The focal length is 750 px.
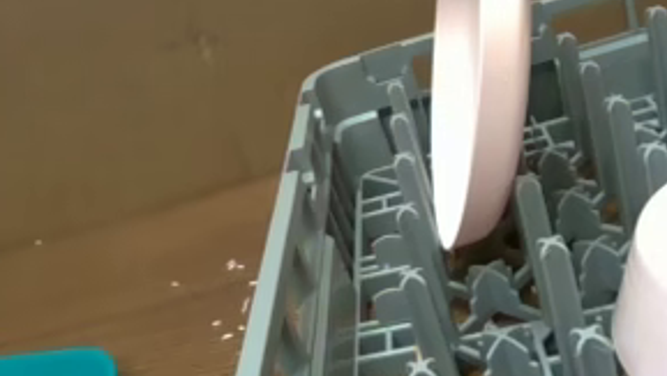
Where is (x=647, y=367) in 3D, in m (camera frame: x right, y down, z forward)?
(0.098, 0.056, 0.239)

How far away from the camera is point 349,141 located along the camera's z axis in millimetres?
517

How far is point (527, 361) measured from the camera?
33.2 centimetres

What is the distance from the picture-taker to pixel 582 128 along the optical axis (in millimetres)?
487

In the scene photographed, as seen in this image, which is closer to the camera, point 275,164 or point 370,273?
point 370,273

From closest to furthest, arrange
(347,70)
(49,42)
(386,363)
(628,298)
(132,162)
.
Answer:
(628,298) → (386,363) → (347,70) → (49,42) → (132,162)

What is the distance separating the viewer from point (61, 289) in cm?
58.4

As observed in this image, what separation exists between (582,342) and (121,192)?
50.5 centimetres

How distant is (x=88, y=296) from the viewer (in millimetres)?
562

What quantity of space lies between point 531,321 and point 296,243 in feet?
0.39

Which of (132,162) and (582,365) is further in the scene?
(132,162)

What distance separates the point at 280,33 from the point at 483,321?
0.31m

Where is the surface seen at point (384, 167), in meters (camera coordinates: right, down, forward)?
(0.035, -0.015, 0.524)

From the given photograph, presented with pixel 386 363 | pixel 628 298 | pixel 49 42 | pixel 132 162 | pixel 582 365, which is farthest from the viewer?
pixel 132 162

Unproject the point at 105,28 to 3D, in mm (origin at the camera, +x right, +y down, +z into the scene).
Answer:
(-183, -128, 590)

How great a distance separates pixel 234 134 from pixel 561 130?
265mm

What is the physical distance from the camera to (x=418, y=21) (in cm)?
58.5

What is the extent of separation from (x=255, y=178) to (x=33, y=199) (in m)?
0.20

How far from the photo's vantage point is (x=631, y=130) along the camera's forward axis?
364mm

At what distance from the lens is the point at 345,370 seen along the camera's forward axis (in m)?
0.35

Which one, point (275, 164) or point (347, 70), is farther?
point (275, 164)

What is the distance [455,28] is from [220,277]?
23.0 centimetres

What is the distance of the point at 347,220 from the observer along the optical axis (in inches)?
18.43
